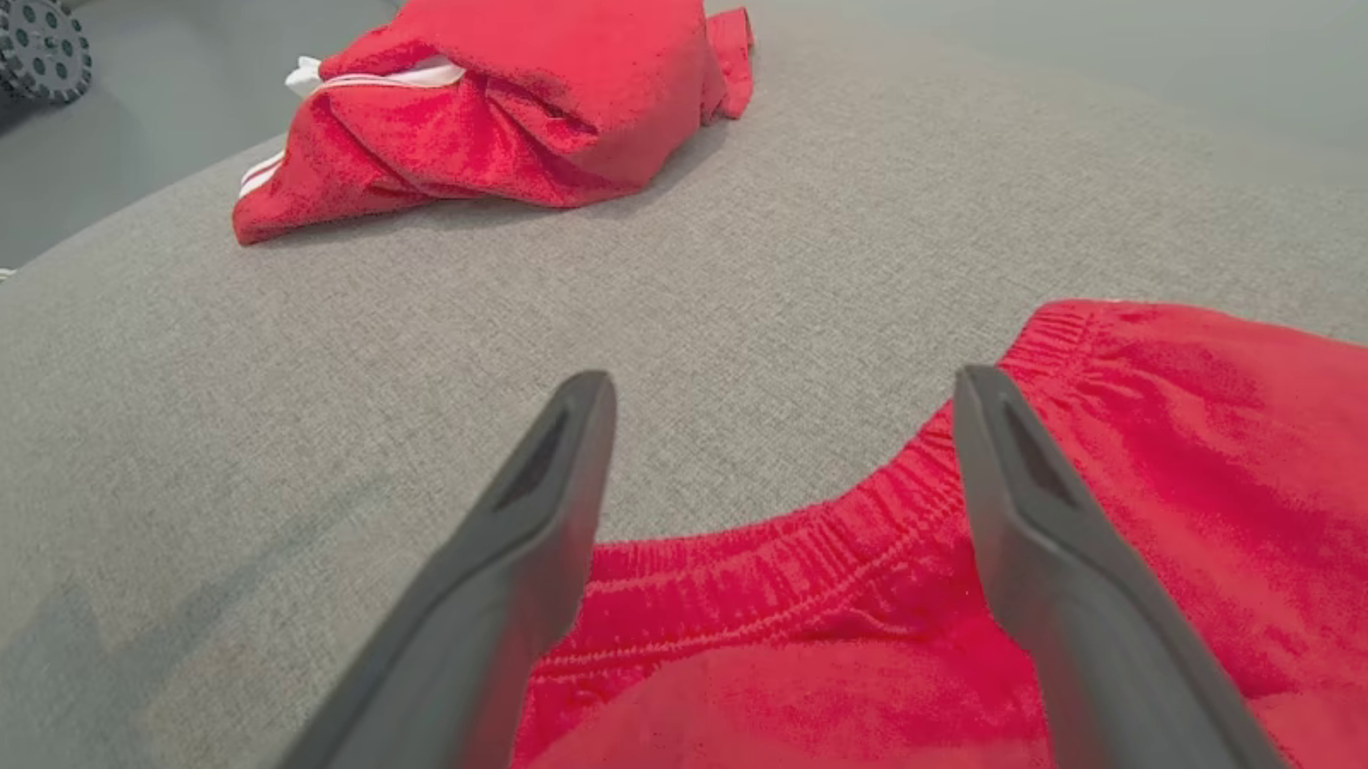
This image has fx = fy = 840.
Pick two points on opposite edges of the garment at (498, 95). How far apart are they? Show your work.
True span ≈ 22.3 cm
Opposite edges: (283, 151), (749, 31)
Apparent span = √((749 − 283)² + (151 − 31)²) = 481 px
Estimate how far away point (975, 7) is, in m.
0.740
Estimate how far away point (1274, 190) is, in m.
0.314
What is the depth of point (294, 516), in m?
0.240
